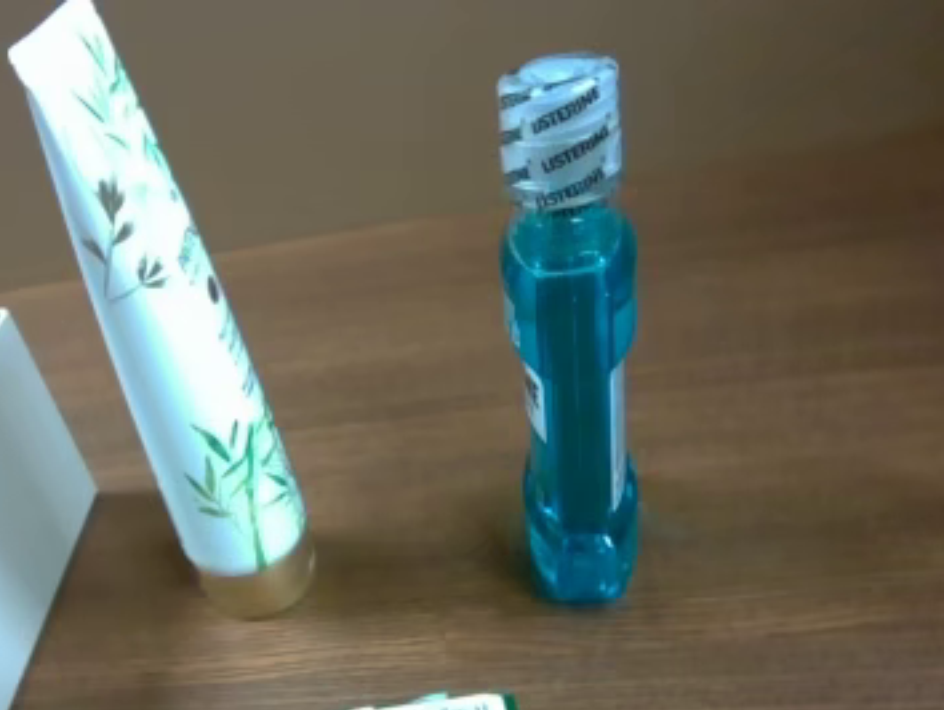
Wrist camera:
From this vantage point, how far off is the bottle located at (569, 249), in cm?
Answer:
23.8 centimeters
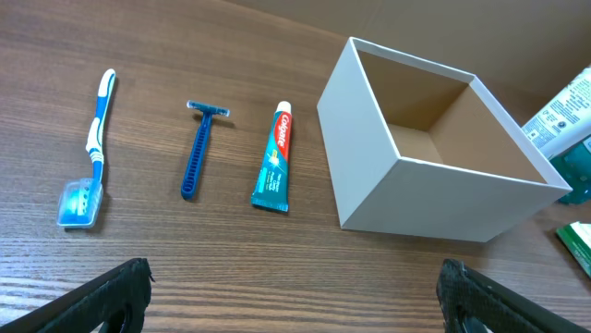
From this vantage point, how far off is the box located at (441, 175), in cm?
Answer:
23.1 centimeters
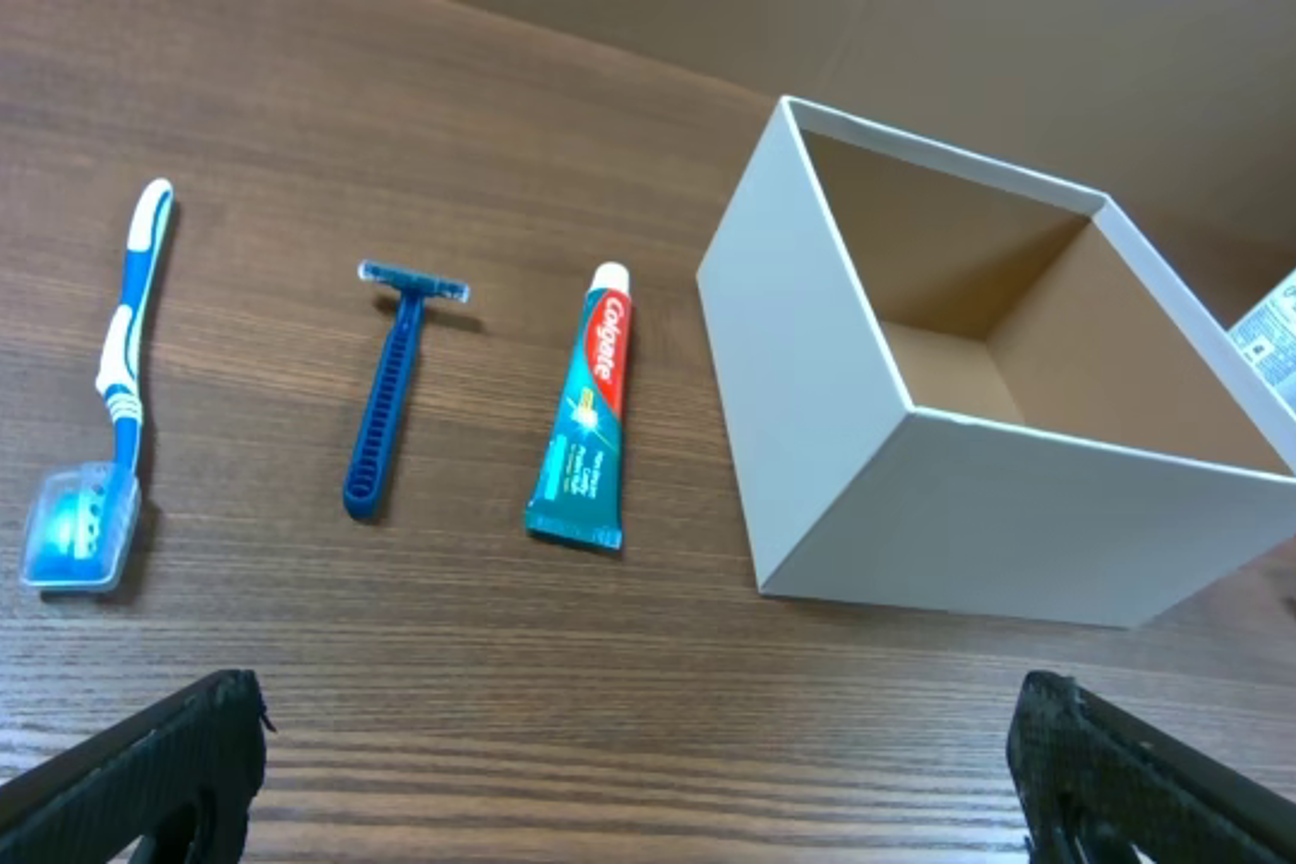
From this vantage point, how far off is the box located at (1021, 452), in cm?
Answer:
23.0 centimeters
